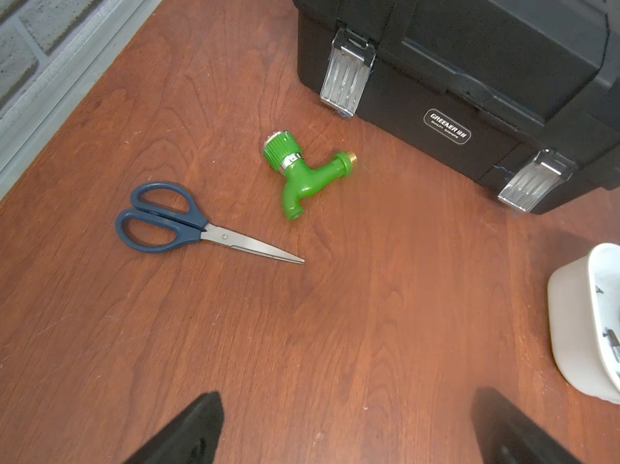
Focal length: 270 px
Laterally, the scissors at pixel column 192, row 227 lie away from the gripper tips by 150mm left.
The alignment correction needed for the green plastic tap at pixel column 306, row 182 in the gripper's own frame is 46mm left and 17mm up.
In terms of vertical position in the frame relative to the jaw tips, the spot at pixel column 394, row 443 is further down.
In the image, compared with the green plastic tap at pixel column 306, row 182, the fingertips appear lower.
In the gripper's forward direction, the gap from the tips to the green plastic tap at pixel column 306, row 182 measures 221mm.
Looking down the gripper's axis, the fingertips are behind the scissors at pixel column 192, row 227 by 175mm.
